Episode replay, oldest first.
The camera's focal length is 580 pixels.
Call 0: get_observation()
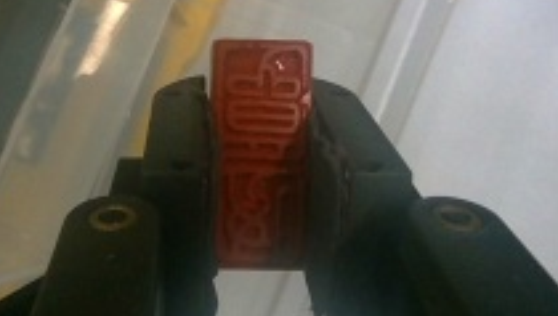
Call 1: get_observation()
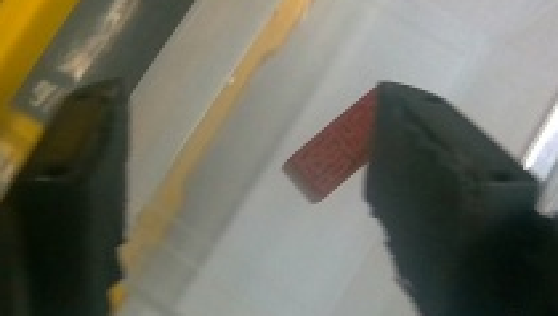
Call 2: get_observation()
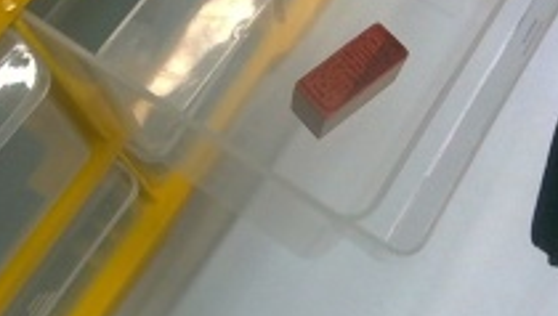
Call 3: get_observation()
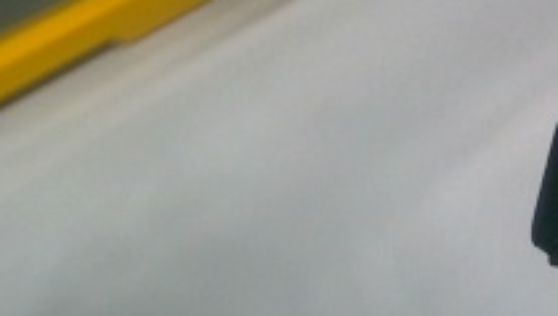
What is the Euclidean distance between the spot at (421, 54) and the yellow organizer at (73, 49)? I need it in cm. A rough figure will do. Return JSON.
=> {"estimate_cm": 14}
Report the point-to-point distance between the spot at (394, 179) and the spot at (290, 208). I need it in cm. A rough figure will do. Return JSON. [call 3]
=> {"estimate_cm": 4}
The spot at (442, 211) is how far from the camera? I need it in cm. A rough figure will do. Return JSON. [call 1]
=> {"estimate_cm": 8}
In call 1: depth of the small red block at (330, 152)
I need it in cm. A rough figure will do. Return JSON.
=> {"estimate_cm": 17}
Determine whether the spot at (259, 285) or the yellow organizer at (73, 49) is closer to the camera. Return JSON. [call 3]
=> {"estimate": "spot at (259, 285)"}
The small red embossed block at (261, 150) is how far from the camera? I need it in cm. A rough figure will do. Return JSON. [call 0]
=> {"estimate_cm": 9}
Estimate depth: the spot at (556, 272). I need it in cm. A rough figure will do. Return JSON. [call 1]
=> {"estimate_cm": 7}
